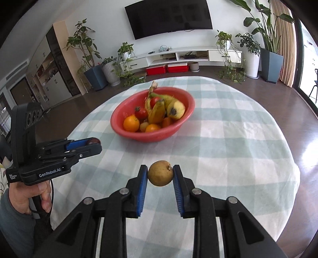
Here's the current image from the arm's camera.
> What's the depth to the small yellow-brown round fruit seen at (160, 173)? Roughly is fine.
I'd say 4 inches.
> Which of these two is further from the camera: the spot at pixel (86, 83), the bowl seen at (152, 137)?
The spot at pixel (86, 83) is further away.
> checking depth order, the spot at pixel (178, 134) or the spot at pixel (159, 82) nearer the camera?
I'd say the spot at pixel (178, 134).
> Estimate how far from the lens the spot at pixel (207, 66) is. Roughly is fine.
73 inches, roughly.
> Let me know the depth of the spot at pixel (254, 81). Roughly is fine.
51 inches, roughly.
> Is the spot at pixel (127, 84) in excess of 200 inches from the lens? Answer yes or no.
No.
